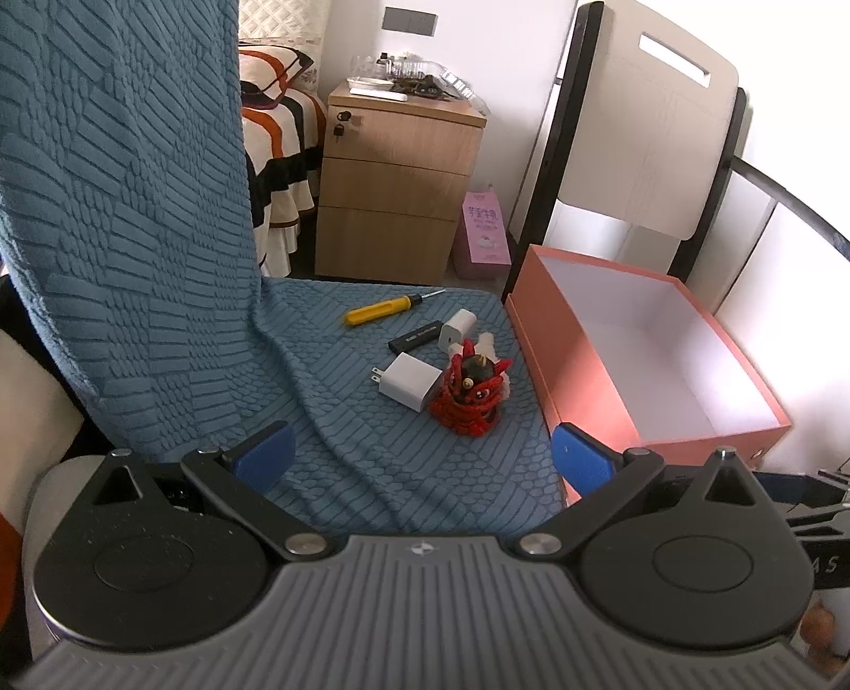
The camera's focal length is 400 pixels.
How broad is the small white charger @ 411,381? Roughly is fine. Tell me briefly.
Best guess: 2 inches.
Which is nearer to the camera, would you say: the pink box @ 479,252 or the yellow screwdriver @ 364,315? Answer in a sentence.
It looks like the yellow screwdriver is nearer.
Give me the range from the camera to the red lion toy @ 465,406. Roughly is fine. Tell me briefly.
Depth: 15 inches.
